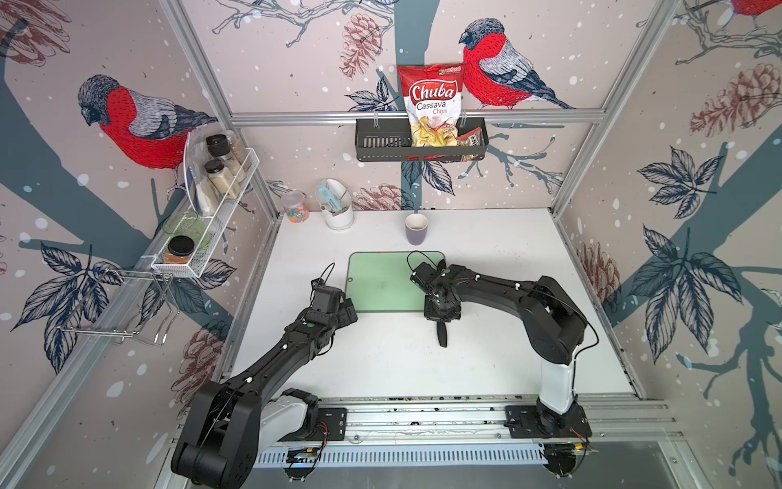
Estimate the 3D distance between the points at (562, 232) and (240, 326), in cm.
124.4
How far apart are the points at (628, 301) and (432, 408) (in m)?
0.661
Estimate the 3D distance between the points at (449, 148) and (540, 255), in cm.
53.2
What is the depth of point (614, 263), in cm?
94.4
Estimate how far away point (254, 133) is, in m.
0.990
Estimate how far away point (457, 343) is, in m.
0.871
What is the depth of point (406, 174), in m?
1.158
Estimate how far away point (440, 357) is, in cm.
86.2
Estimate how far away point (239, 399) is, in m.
0.438
